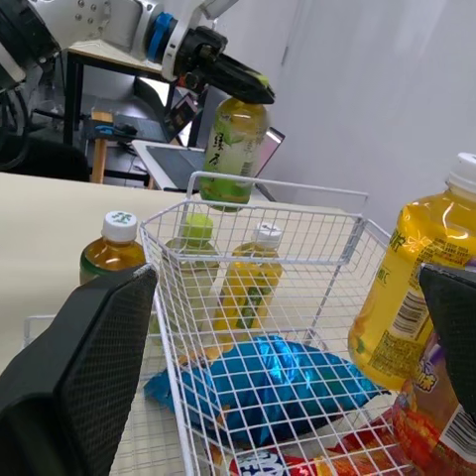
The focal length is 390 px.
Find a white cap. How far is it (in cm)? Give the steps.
Position in the image: (121, 223)
Edge pixels: (119, 211), (119, 242)
Size in pixels = 242 - 211 = 31 px
True size ≈ 2.8 cm
Depth = focal length · true size / size in pixels = 390 · 2.8 / 31 = 35.2 cm
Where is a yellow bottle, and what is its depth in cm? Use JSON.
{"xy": [449, 227], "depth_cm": 21.4}
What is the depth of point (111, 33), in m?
0.364
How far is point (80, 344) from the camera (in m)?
0.062
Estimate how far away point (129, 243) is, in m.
0.352
